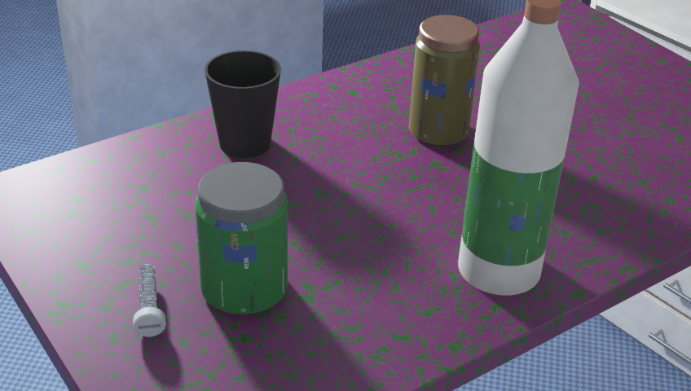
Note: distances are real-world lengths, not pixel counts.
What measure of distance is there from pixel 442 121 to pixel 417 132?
40 millimetres

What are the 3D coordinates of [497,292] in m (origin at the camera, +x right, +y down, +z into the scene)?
(0.156, 0.100, 1.043)

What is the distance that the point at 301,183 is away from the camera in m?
1.19

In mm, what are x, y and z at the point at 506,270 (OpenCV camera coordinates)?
(163, 75, 1024)

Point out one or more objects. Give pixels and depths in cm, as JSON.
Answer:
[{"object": "bottle", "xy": [518, 155], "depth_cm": 94.0}, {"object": "bolt", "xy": [149, 311], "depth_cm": 96.3}]

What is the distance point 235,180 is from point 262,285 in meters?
0.11

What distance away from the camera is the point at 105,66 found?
247.0 centimetres

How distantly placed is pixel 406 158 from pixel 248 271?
337 mm

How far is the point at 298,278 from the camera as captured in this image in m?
1.05

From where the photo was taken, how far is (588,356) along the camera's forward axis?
2.29 m

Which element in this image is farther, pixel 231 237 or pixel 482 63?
pixel 482 63

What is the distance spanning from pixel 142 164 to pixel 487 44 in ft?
1.83

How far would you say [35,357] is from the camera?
223.2 cm

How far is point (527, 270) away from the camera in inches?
40.59

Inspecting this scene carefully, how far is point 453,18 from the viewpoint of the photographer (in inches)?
47.93

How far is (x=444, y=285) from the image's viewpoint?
1.05 m

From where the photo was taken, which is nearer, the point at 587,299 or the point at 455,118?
the point at 587,299
